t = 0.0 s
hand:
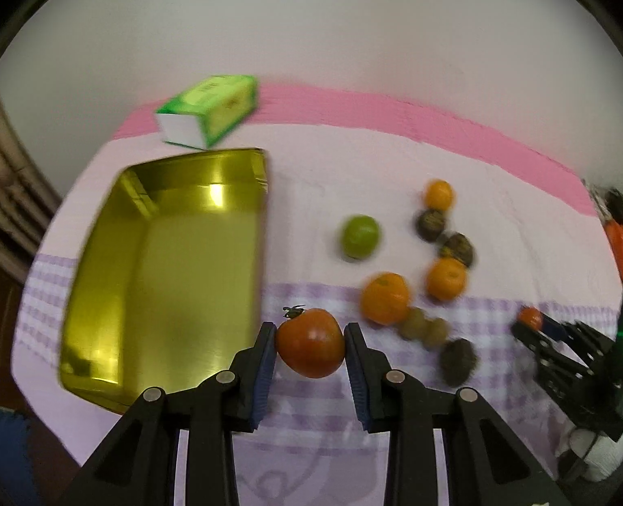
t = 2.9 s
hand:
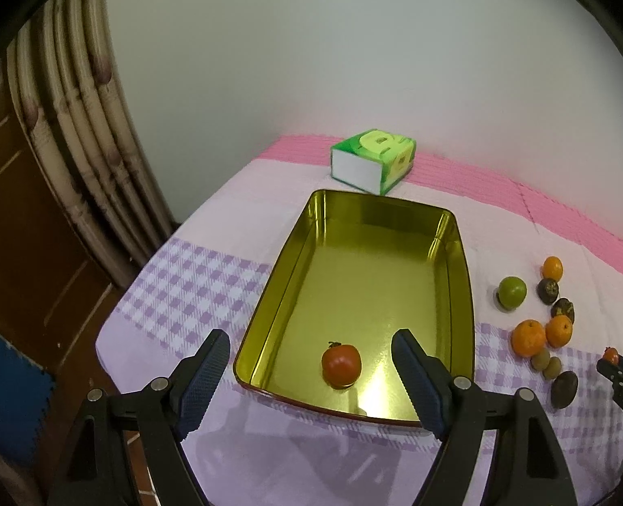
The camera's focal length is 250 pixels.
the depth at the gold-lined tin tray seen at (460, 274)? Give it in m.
I'd estimate 0.222 metres.
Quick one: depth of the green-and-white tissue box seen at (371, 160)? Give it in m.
I'd say 0.341 metres.
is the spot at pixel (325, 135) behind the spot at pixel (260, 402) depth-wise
Yes
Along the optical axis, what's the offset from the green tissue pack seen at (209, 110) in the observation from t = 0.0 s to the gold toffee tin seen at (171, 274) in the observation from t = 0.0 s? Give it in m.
That's about -0.058 metres.
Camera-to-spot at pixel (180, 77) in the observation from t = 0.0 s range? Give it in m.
Close to 0.369 metres.
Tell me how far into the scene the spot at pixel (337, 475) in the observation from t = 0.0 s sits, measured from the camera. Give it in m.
The depth is 0.128 metres.
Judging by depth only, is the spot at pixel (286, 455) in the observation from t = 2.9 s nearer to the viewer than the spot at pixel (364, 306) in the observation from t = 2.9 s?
Yes
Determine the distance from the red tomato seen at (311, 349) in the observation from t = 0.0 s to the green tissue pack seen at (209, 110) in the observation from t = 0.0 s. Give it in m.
Just about 0.303 metres.
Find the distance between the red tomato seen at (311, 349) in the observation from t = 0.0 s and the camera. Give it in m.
Looks like 0.104 metres.
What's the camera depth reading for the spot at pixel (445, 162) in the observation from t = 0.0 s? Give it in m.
Approximately 0.314 metres.
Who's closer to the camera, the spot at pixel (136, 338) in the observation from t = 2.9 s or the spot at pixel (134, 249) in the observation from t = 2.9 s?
The spot at pixel (136, 338) in the observation from t = 2.9 s is in front.
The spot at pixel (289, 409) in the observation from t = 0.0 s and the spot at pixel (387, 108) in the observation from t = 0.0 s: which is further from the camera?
My answer is the spot at pixel (387, 108) in the observation from t = 0.0 s.
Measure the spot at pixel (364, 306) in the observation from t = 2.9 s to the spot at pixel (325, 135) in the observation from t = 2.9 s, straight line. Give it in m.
Around 0.454 metres.
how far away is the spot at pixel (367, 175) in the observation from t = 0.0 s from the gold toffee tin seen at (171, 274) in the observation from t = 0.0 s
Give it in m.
Roughly 0.237 metres in a straight line.
